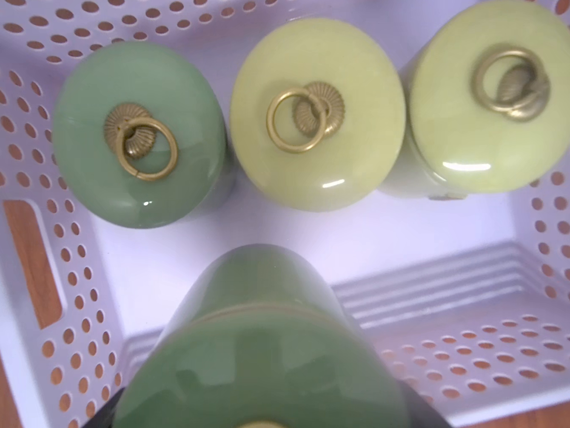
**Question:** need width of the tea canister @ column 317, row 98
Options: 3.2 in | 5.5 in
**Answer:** 3.2 in

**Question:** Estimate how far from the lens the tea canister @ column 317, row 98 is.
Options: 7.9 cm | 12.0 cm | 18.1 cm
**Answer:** 12.0 cm

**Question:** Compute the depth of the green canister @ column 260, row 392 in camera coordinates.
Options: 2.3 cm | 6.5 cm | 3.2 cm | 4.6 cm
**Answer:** 6.5 cm

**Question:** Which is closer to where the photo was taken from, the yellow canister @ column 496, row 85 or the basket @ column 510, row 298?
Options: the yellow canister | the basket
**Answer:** the yellow canister

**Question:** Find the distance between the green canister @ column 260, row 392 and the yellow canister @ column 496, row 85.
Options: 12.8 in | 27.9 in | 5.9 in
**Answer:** 5.9 in

